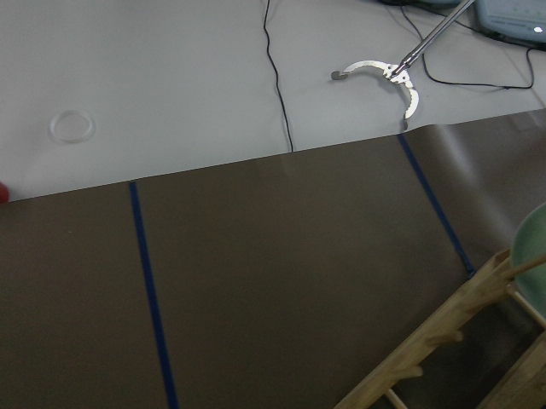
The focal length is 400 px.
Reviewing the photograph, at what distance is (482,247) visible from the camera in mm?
544

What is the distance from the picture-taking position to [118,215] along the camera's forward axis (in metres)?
0.533

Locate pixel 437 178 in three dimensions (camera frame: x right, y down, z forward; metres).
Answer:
(0.254, -0.044, 0.616)

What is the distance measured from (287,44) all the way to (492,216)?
491mm

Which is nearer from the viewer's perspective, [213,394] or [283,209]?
[213,394]

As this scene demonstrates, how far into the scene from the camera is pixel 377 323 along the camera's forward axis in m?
0.491

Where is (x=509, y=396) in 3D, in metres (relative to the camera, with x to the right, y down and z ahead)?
(0.265, 0.213, 0.441)

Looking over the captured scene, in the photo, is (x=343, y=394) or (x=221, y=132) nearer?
(x=343, y=394)

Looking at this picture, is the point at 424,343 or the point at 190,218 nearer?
the point at 424,343

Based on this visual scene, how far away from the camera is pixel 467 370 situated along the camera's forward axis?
47.1 cm

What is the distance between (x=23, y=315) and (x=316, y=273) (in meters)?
0.366

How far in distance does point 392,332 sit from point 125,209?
38.0cm

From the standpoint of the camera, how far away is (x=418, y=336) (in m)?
0.473

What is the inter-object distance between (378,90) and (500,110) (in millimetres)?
238

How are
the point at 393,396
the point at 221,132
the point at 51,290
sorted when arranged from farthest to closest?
the point at 221,132, the point at 51,290, the point at 393,396

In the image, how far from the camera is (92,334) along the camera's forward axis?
18.61 inches

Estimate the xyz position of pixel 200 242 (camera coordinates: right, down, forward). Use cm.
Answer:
(-9.6, 4.7, 52.6)

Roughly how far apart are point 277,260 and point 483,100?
1.786 ft

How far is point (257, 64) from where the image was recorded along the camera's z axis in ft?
2.501

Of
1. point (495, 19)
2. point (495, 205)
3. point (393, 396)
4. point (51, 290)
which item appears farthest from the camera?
point (495, 19)

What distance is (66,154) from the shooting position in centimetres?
64.9

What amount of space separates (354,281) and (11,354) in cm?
42.6

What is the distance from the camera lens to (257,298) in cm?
49.8
